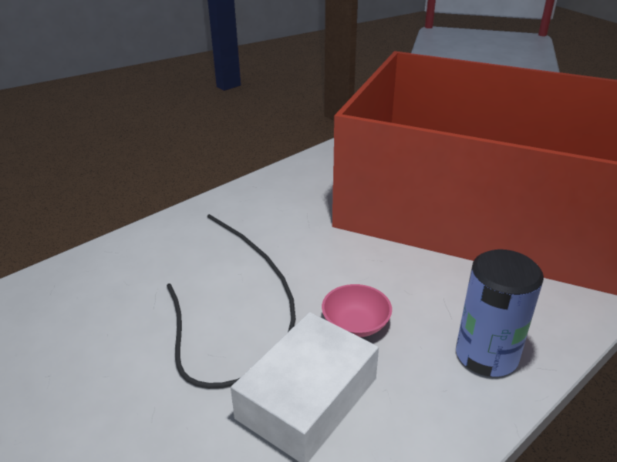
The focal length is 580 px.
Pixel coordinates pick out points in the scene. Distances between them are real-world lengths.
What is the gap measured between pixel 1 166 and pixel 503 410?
2154 millimetres

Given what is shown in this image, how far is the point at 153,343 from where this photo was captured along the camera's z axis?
2.120ft

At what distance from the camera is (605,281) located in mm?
700

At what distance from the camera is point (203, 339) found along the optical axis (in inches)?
25.61

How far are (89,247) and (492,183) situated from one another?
0.529 m

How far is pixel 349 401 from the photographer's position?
22.09 inches

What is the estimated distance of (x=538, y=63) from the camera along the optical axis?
1752mm

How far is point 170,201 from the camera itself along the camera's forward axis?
1995 millimetres

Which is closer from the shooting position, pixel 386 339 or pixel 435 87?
pixel 386 339

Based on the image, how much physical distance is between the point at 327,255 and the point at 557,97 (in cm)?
41.5

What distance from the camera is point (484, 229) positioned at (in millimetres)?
727

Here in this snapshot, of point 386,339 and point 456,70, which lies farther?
point 456,70

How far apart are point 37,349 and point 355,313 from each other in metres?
0.355

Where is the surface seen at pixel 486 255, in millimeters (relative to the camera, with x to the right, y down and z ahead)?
(174, 24, 572)

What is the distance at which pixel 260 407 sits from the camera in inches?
20.51

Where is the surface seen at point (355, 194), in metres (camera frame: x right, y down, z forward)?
(0.063, -0.049, 0.777)

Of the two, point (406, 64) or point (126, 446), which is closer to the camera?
point (126, 446)

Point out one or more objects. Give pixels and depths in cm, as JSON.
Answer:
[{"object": "bowl", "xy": [357, 309], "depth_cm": 68.2}, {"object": "can", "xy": [497, 311], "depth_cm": 54.8}, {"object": "box", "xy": [305, 386], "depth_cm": 53.6}]
